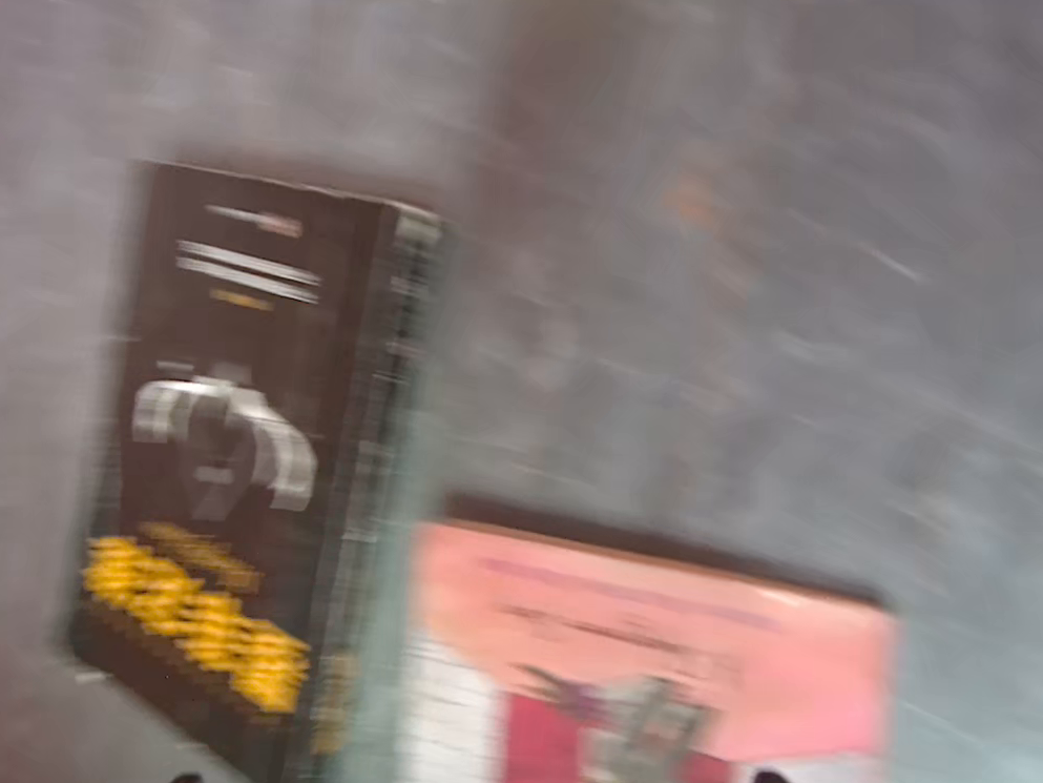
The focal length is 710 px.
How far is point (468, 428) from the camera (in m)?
0.237
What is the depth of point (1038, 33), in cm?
15.9
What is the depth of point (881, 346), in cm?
17.4
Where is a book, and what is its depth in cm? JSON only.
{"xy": [285, 279], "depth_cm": 26.2}
